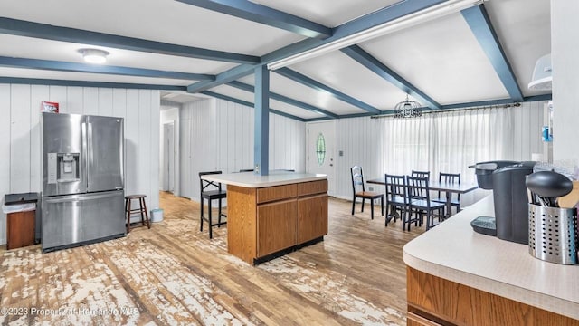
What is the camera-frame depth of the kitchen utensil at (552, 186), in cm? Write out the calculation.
Edge pixels: (525, 185), (573, 185)
True span across the line of sight ≈ 14.8 cm
Span in the image = 573 − 525 = 48 px
Focal length ≈ 290 px
Depth = focal length × true span / span in the image = 290 × 14.8 / 48 = 89.4 cm
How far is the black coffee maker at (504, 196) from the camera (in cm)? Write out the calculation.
Edge pixels: (503, 160), (504, 240)
True span across the line of sight ≈ 32.1 cm
Span in the image = √((504 − 503)² + (240 − 160)²) = 80 px
Depth = focal length × true span / span in the image = 290 × 32.1 / 80 = 116.4 cm
